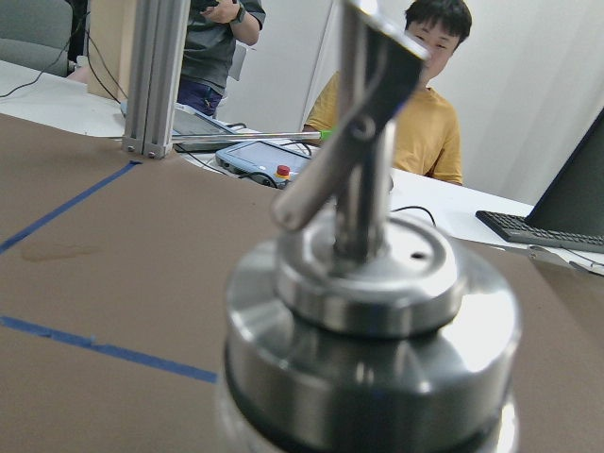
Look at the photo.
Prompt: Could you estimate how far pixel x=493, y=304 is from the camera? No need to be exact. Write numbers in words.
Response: thirteen centimetres

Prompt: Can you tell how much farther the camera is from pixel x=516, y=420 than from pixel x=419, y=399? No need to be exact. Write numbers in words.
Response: twenty-five centimetres

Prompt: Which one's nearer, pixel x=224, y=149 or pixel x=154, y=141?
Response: pixel x=154, y=141

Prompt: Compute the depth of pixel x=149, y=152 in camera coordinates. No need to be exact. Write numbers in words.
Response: sixty-five centimetres

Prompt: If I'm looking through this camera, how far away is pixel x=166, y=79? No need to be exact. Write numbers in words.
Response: sixty-one centimetres

